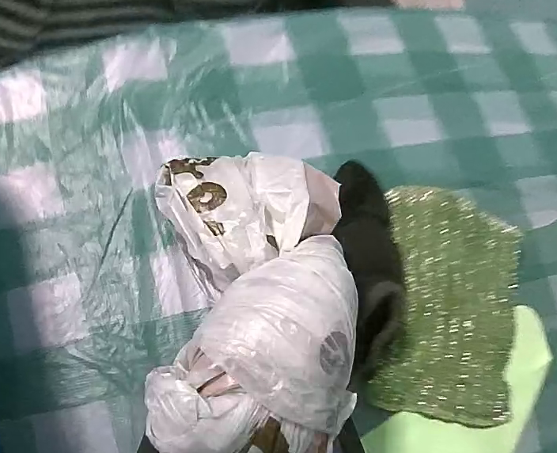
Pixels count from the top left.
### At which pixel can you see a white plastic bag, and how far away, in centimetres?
<259, 387>, 8.9 centimetres

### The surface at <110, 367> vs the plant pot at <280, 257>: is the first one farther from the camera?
no plant pot visible

